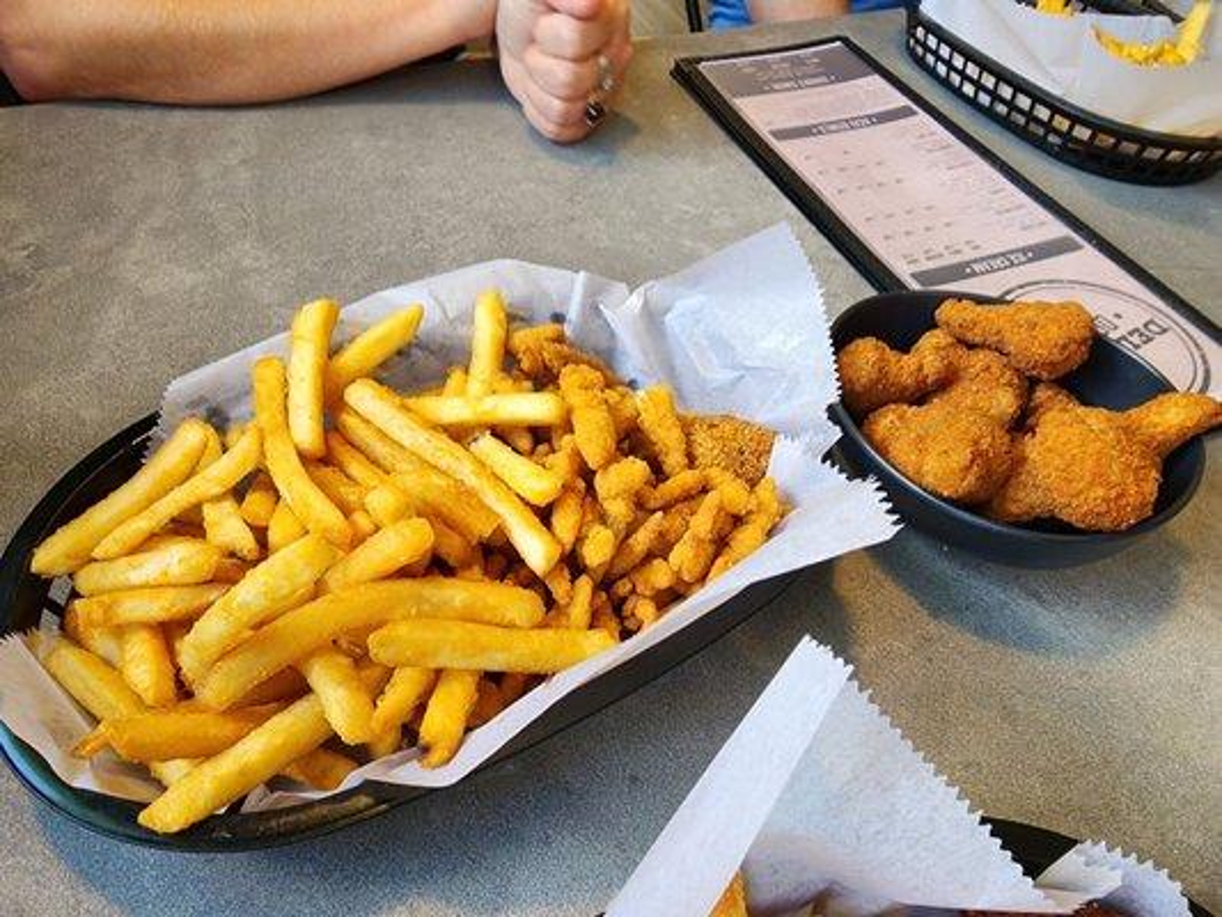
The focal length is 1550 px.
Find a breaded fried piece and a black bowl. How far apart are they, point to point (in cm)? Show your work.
Breaded fried piece: pixel (1078, 471), depth ≈ 50.9 cm
Black bowl: pixel (968, 526), depth ≈ 51.0 cm
Difference across the image ≈ 4.0 cm
Depth difference = 51.0 - 50.9 = 0.1 cm
Total distance = √(difference across the image² + depth difference²) = √(4.0² + 0.1²) = 4.0 cm
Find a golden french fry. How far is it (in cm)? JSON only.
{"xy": [361, 615], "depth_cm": 44.1}
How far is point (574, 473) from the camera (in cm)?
49.5
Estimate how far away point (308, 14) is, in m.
0.731
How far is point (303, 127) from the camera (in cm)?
74.2
